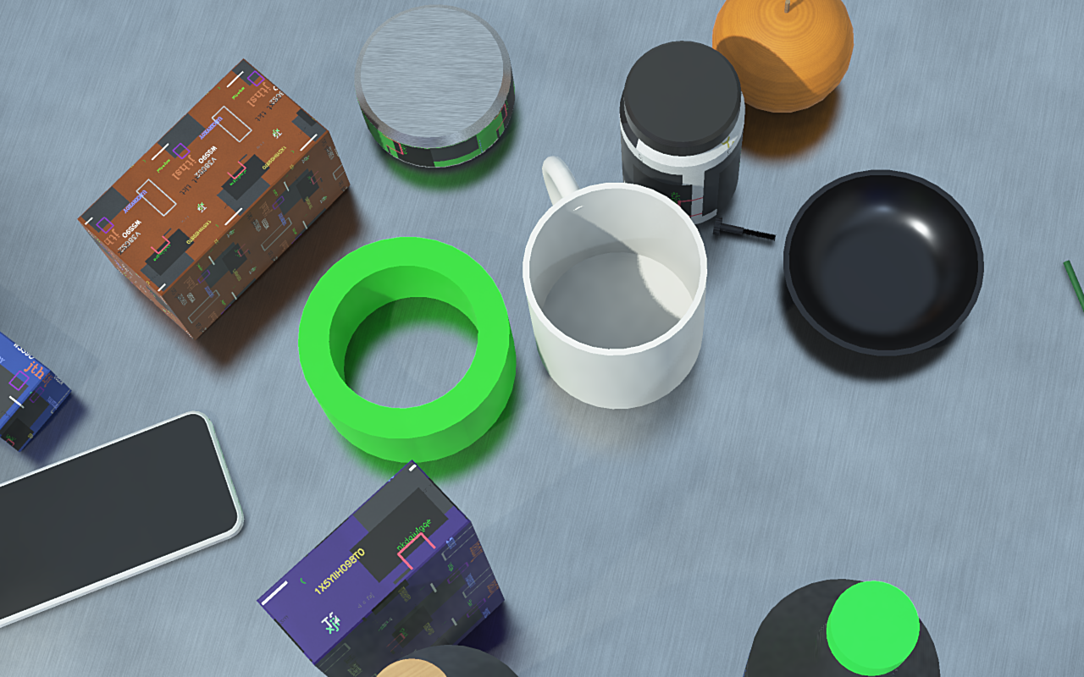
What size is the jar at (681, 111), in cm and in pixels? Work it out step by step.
Physical size ≈ 8.5 cm
Endpoints: (673, 201), (688, 41)
Size in the image = √((688 - 673)² + (201 - 41)²) = 161 px
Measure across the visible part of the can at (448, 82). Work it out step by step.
Physical size ≈ 8.4 cm
Endpoints: (358, 101), (512, 70)
Size in the image = √((512 - 358)² + (101 - 70)²) = 157 px
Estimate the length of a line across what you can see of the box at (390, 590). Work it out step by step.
Physical size ≈ 8.6 cm
Endpoints: (312, 662), (469, 520)
Size in the image = √((469 - 312)² + (662 - 520)²) = 212 px
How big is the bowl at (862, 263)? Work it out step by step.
Physical size ≈ 10.2 cm
Endpoints: (783, 263), (983, 263)
Size in the image = 983 - 783 = 200 px
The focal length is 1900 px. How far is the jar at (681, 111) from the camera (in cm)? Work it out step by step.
Distance from the camera = focal length × physical size / size in the image = 1900 × 8.5 / 161 = 100.3 cm
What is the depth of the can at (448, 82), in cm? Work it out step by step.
Distance from the camera = focal length × physical size / size in the image = 1900 × 8.4 / 157 = 101.7 cm
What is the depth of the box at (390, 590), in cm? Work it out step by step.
Distance from the camera = focal length × physical size / size in the image = 1900 × 8.6 / 212 = 77.1 cm
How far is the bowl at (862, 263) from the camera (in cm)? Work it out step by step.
Distance from the camera = focal length × physical size / size in the image = 1900 × 10.2 / 200 = 96.9 cm
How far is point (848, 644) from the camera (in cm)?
64.6
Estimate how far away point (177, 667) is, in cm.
96.1
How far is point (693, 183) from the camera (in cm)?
95.7
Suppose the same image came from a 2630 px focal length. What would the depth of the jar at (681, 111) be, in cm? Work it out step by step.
Distance from the camera = focal length × physical size / size in the image = 2630 × 8.5 / 161 = 138.9 cm
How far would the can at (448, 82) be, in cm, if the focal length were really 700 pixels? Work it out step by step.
Distance from the camera = focal length × physical size / size in the image = 700 × 8.4 / 157 = 37.5 cm
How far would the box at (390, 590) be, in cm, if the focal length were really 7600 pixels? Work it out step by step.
Distance from the camera = focal length × physical size / size in the image = 7600 × 8.6 / 212 = 308.3 cm
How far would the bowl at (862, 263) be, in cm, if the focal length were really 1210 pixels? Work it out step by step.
Distance from the camera = focal length × physical size / size in the image = 1210 × 10.2 / 200 = 61.7 cm
